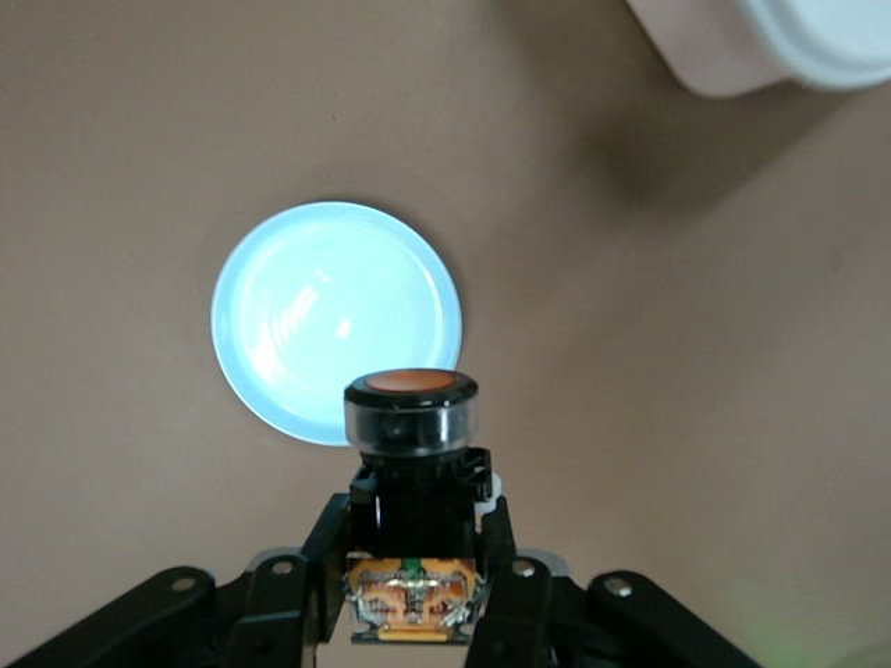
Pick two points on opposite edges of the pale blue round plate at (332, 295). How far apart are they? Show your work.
Physical size ~ 18.4 cm
Edges: (231, 384), (429, 245)
Size in the image = sqrt((429 - 231)**2 + (384 - 245)**2) = 242 px
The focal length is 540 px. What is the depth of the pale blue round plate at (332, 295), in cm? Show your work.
Depth = focal length * physical size / size in the image = 540 * 18.4 / 242 = 41.1 cm
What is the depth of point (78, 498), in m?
0.43
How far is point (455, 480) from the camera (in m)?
0.14
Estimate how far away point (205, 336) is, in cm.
41.7
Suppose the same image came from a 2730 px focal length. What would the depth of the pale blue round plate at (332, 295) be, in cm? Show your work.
Depth = focal length * physical size / size in the image = 2730 * 18.4 / 242 = 207.6 cm
